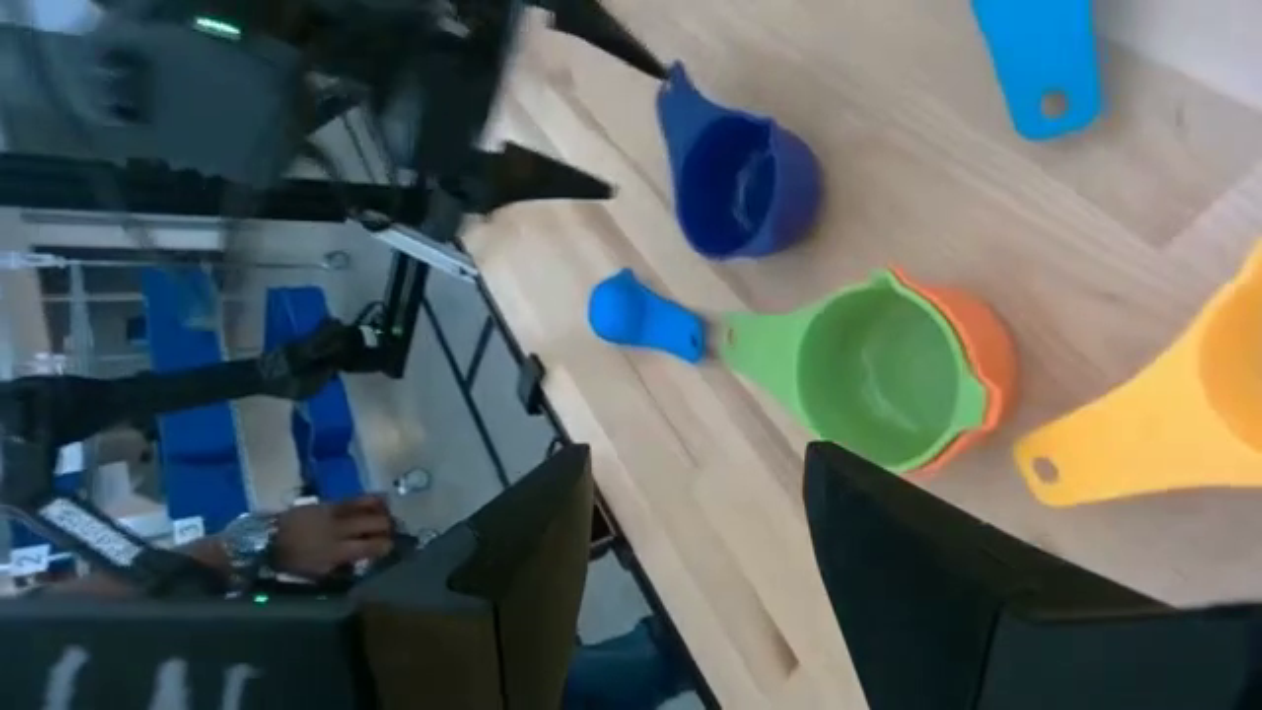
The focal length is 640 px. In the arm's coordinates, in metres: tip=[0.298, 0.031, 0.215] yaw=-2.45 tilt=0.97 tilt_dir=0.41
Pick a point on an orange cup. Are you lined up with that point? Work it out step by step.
Orange cup: pixel (975, 322)
Spot straight below the gripper: (1141, 363)
Offset right in the picture ~ -0.045 m
Offset up in the picture ~ 0.014 m
Picture right, in the arm's axes = (cos(yaw), sin(yaw)) = (cos(-2.45), sin(-2.45)) = (-0.770, -0.638)
Picture up, in the arm's axes = (-sin(yaw), cos(yaw)) = (0.638, -0.770)
Move = offset right * picture right + offset up * picture up = -0.045 * (-0.770, -0.638) + 0.014 * (0.638, -0.770) = (0.044, 0.018) m
New position = tip + move = (0.298, 0.031) + (0.044, 0.018) = (0.342, 0.049) m
Distance to move = sqrt(0.044**2 + 0.018**2) = 0.048 m
Lined up (within 0.02 m)? 0.048 >= 0.02, so no
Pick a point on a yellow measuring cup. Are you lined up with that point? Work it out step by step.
Yellow measuring cup: pixel (1168, 434)
Spot straight below the gripper: (1141, 363)
Offset right in the picture ~ 0.020 m
Offset up in the picture ~ -0.018 m
Picture right, in the arm's axes = (cos(yaw), sin(yaw)) = (cos(-2.45), sin(-2.45)) = (-0.770, -0.638)
Picture up, in the arm's axes = (-sin(yaw), cos(yaw)) = (0.638, -0.770)
Move = offset right * picture right + offset up * picture up = 0.020 * (-0.770, -0.638) + (-0.018) * (0.638, -0.770) = (-0.027, 0.001) m
New position = tip + move = (0.298, 0.031) + (-0.027, 0.001) = (0.271, 0.032) m
Distance to move = sqrt((-0.027)**2 + 0.001**2) = 0.027 m
Lined up (within 0.02 m)? 0.027 >= 0.02, so no
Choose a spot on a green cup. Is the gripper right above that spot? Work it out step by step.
Green cup: pixel (856, 357)
Spot straight below the gripper: (1141, 363)
Offset right in the picture ~ -0.103 m
Offset up in the picture ~ -0.007 m
Picture right, in the arm's axes = (cos(yaw), sin(yaw)) = (cos(-2.45), sin(-2.45)) = (-0.770, -0.638)
Picture up, in the arm's axes = (-sin(yaw), cos(yaw)) = (0.638, -0.770)
Move = offset right * picture right + offset up * picture up = -0.103 * (-0.770, -0.638) + (-0.007) * (0.638, -0.770) = (0.075, 0.071) m
New position = tip + move = (0.298, 0.031) + (0.075, 0.071) = (0.373, 0.102) m
Distance to move = sqrt(0.075**2 + 0.071**2) = 0.103 m
Lined up (within 0.02 m)? 0.103 >= 0.02, so no
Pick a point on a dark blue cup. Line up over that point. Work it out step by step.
Dark blue cup: pixel (742, 164)
Spot straight below the gripper: (1141, 363)
Offset right in the picture ~ -0.189 m
Offset up in the picture ~ 0.094 m
Picture right, in the arm's axes = (cos(yaw), sin(yaw)) = (cos(-2.45), sin(-2.45)) = (-0.770, -0.638)
Picture up, in the arm's axes = (-sin(yaw), cos(yaw)) = (0.638, -0.770)
Move = offset right * picture right + offset up * picture up = -0.189 * (-0.770, -0.638) + 0.094 * (0.638, -0.770) = (0.206, 0.048) m
New position = tip + move = (0.298, 0.031) + (0.206, 0.048) = (0.504, 0.079) m
Distance to move = sqrt(0.206**2 + 0.048**2) = 0.212 m
Lined up before moving (within 0.02 m)? 0.212 >= 0.02, so no
